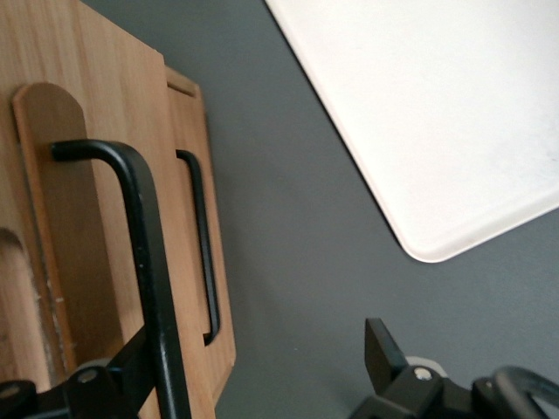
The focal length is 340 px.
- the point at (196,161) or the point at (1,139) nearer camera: point at (1,139)
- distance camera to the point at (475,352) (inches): 15.6
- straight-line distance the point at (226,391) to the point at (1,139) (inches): 17.1
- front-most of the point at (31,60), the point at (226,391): point at (31,60)
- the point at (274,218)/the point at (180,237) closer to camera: point at (180,237)
